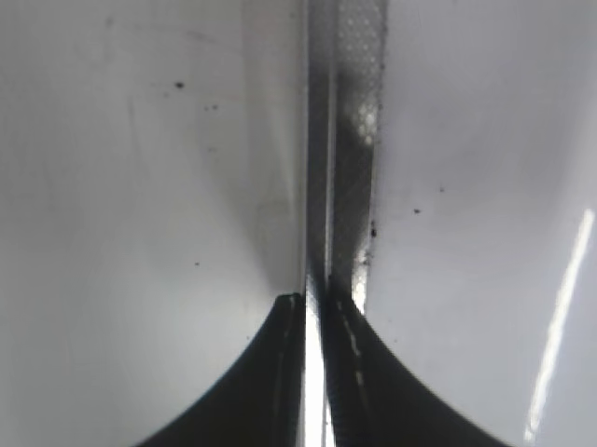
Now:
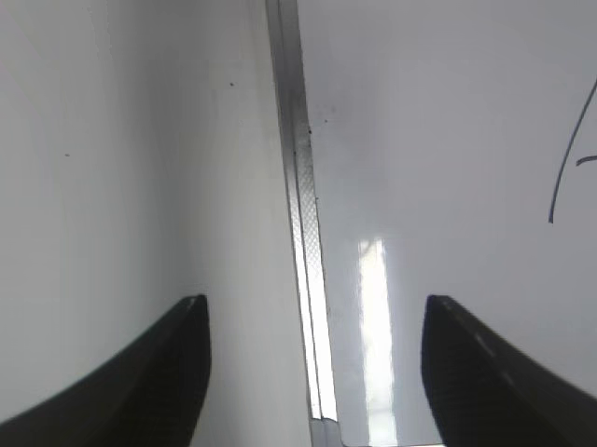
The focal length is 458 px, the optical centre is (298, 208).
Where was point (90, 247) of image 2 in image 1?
out of view
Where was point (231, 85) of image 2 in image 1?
[197, 92]
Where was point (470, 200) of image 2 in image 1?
out of view
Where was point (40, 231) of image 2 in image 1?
out of view
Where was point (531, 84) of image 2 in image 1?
out of view
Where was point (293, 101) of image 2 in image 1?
[352, 147]
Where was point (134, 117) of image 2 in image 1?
out of view
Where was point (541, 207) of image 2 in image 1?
out of view
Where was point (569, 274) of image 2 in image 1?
out of view
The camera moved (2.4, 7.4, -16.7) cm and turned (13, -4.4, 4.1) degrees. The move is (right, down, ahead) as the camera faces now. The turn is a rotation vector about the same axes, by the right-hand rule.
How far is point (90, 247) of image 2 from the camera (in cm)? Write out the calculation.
In image 1: out of view, so can't triangulate
Estimated depth ≈ 29.7 cm
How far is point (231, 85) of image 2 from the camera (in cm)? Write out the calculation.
In image 1: (197, 92)
Lens distortion: small
Corrected for the turn = (197, 92) rotated by (-13, 4.4, -4.1) degrees = (232, 205)
Disparity in y = 205 − 85 = 120 px
Pixels from centre = 205 − 208 = -3 px
Depth = (focal length × move down − pixels from centre × move ahead) ÷ disparity = (458 × 7.4 − (-3) × (-16.7)) ÷ 120 = (3389.2 − 50.1) ÷ 120 = 3339.1 ÷ 120 = 27.8 cm
